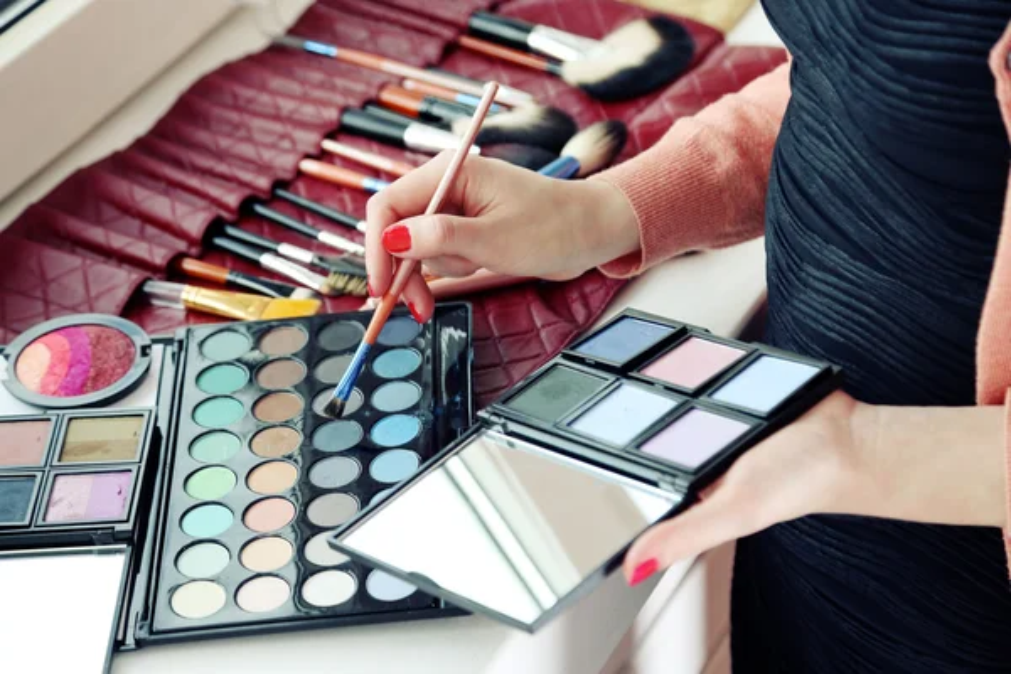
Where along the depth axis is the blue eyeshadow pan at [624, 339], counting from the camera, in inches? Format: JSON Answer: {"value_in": 27.5}
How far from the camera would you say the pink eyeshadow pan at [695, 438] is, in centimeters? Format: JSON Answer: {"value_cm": 63.9}
